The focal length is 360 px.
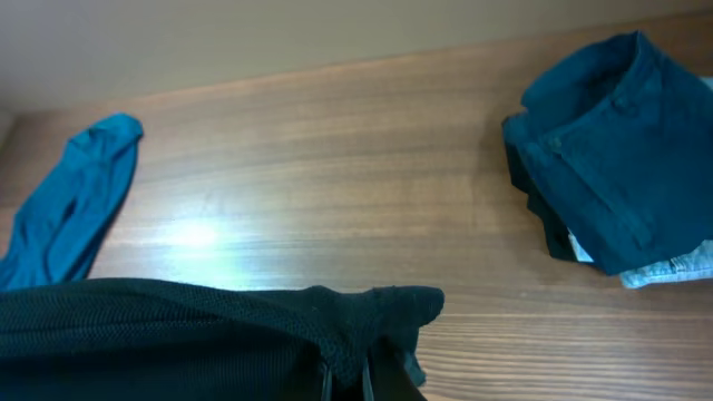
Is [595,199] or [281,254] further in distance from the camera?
[281,254]

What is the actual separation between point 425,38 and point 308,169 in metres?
0.34

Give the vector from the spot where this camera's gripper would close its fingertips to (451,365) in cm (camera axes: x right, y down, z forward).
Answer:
(13.1, 18.5, 38.0)

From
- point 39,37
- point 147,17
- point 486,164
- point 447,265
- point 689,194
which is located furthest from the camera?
point 39,37

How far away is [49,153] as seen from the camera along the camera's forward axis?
2.753ft

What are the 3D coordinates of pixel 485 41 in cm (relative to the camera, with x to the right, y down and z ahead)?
(25.6, -30.5, 69.6)

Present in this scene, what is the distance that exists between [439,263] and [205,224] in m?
0.42

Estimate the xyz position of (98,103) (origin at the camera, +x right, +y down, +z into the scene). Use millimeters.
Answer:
(-624, -236, 877)

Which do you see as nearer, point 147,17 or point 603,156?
point 603,156

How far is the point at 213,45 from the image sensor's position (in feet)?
2.33

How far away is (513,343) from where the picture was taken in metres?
0.47

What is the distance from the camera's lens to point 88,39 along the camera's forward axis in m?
0.70

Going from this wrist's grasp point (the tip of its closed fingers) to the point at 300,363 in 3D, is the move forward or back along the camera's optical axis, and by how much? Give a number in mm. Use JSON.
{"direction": "back", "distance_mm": 29}

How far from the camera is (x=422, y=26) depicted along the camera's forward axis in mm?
664

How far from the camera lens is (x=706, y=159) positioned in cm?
40.7

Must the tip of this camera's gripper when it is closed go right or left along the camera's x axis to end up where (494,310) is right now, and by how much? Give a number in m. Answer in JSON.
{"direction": "right", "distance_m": 0.193}

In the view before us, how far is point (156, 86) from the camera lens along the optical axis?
2.707 feet

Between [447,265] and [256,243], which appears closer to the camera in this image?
[447,265]

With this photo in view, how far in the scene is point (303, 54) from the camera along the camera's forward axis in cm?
73.2

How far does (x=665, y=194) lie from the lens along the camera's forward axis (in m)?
0.40

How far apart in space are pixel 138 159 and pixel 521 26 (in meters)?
0.81

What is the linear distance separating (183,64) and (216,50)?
92mm

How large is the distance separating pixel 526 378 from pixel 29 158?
110.5 cm

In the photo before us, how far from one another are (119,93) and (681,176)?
1.05 meters

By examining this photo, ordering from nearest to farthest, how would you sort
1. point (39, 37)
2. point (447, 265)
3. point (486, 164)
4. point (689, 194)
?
point (689, 194) → point (447, 265) → point (486, 164) → point (39, 37)

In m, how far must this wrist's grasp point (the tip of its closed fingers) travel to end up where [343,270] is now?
0.47

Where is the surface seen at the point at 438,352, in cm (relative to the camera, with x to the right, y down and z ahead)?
(11.5, 20.7, 48.6)
